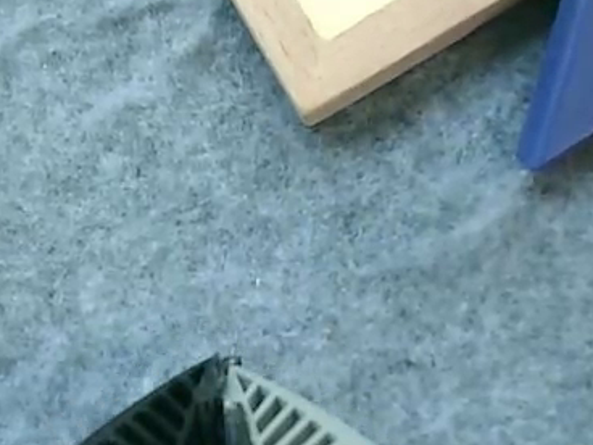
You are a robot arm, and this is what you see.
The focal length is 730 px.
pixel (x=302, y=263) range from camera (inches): 5.2
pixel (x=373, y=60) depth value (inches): 5.0
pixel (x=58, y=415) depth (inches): 5.3
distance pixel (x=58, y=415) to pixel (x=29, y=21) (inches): 3.1
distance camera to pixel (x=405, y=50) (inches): 5.0
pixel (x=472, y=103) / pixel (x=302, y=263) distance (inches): 1.6
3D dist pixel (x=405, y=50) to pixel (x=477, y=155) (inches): 0.9
